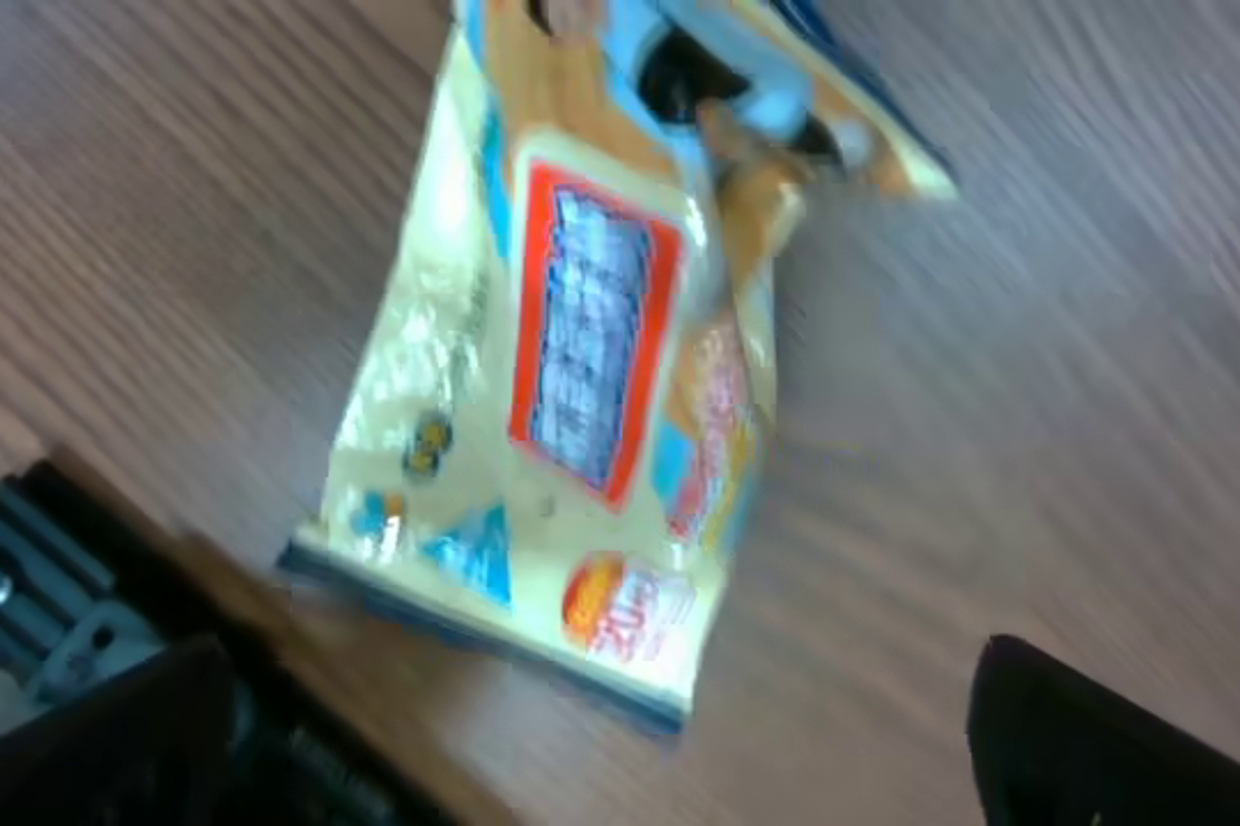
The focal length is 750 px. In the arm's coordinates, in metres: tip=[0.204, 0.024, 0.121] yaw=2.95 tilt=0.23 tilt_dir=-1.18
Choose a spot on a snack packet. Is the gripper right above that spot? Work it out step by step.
Snack packet: at (586, 370)
Where the gripper would land: (635, 450)
Gap right in the picture ~ -0.013 m
Gap up in the picture ~ 0.020 m
Picture right, in the arm's axes = (cos(yaw), sin(yaw)) = (cos(2.95), sin(2.95)) = (-0.982, 0.190)
Picture up, in the arm's axes = (-sin(yaw), cos(yaw)) = (-0.190, -0.982)
Move = gap right * picture right + gap up * picture up = -0.013 * (-0.982, 0.190) + 0.020 * (-0.190, -0.982) = (0.009, -0.022) m
Goal = tip + move = (0.204, 0.024) + (0.009, -0.022) = (0.213, 0.002) m
Length of the move = sqrt(0.009**2 + (-0.022)**2) = 0.024 m
Lined up (within 0.02 m)? 0.024 >= 0.02, so no
